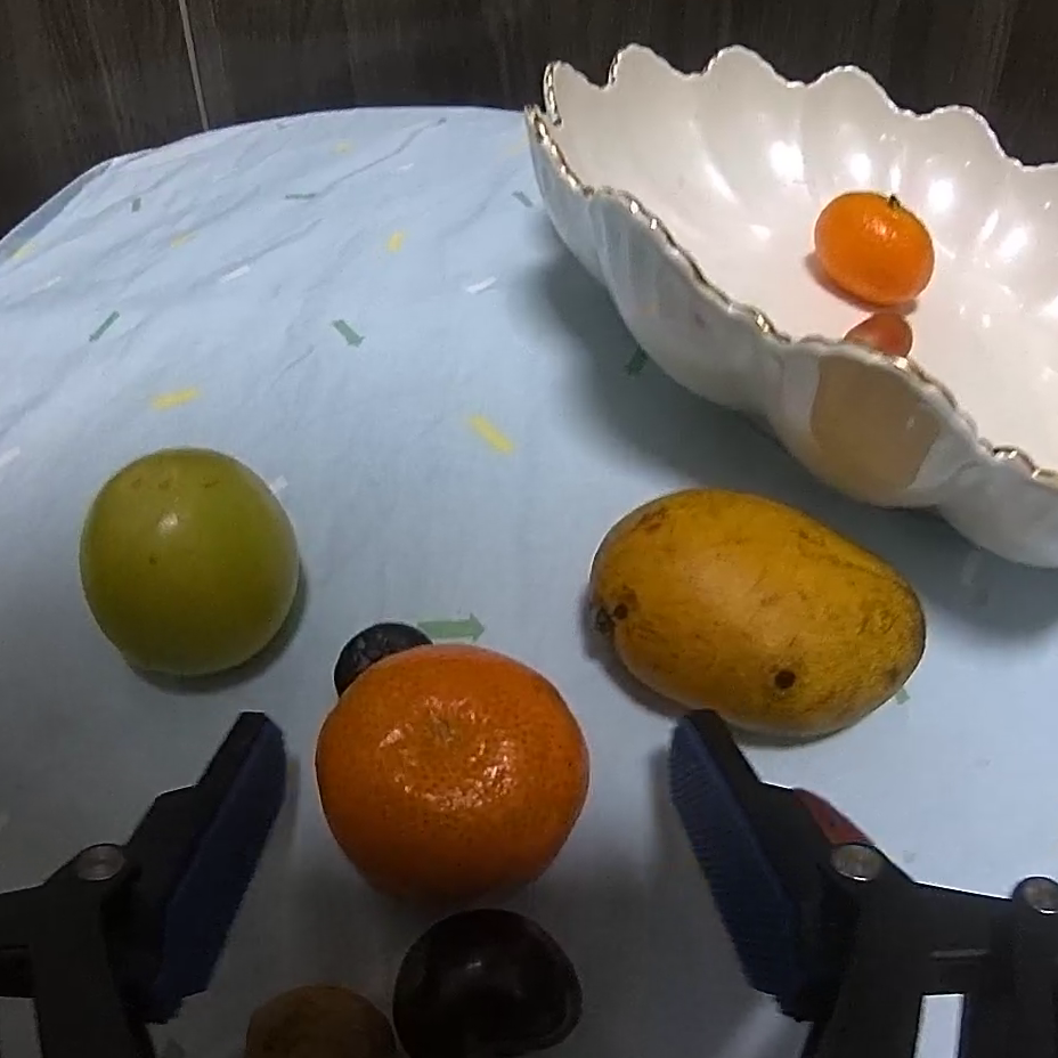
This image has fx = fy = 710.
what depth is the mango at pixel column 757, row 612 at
Approx. 4.7 in.
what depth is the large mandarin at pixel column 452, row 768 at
Approx. 4.0 in.
